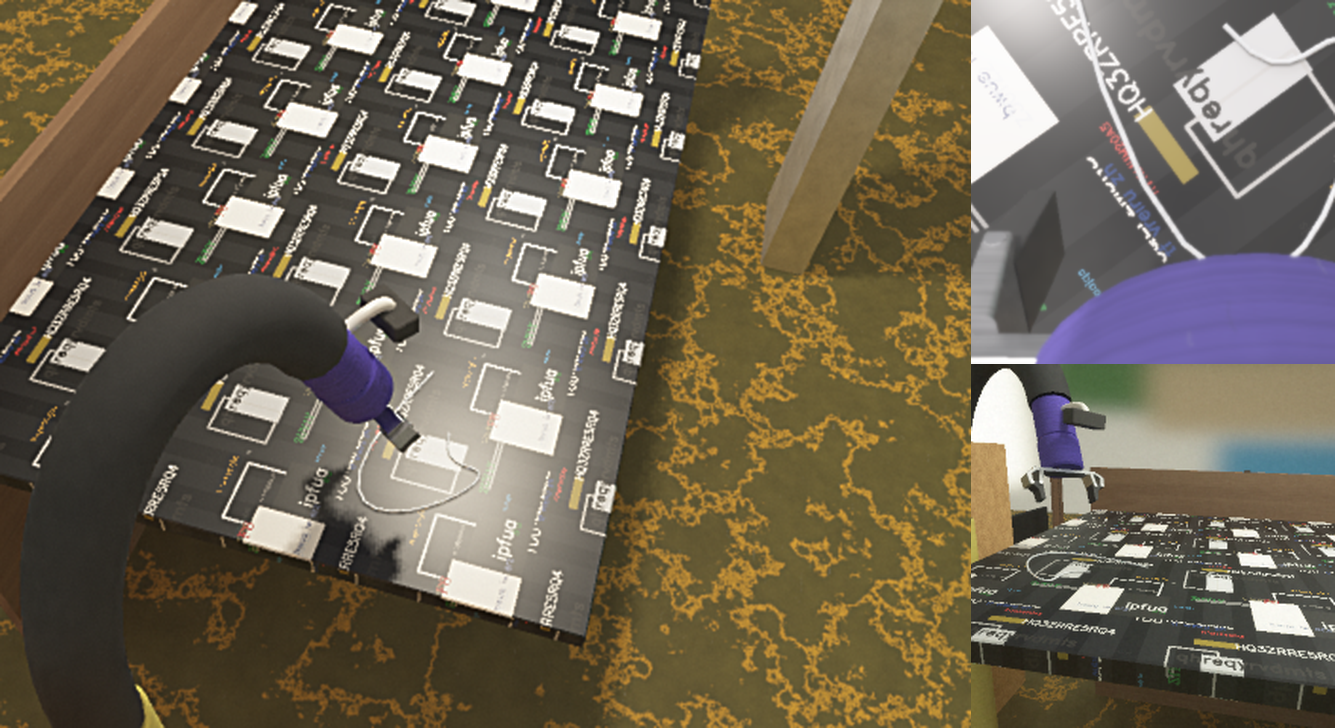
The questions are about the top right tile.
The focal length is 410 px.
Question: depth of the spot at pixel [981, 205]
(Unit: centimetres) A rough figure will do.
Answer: Depth: 23 cm.

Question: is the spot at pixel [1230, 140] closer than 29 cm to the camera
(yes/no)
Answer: Yes.

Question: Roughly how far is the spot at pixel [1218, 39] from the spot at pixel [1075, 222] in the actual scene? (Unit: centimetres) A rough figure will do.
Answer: Roughly 13 cm in a straight line.

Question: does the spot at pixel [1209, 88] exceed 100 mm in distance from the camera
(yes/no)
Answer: Yes.

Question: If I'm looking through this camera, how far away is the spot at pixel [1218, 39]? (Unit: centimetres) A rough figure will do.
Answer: Estimated at 22 cm.

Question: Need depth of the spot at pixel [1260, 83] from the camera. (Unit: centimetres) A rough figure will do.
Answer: Depth: 22 cm.

